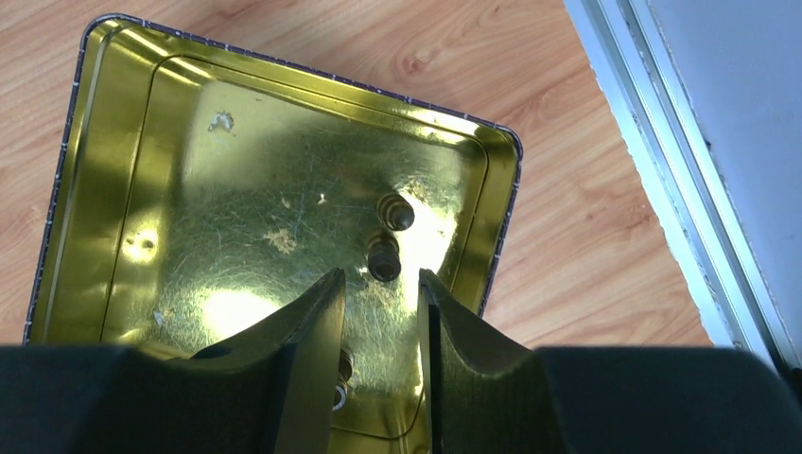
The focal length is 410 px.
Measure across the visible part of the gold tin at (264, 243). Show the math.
Physical size ~ 17.2 cm
Endpoints: (55, 181), (481, 308)
Size in the image = sqrt((481 - 55)**2 + (308 - 181)**2) = 445 px
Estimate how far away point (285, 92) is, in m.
0.200
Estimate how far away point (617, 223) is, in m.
0.222
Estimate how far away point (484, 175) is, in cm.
21.0
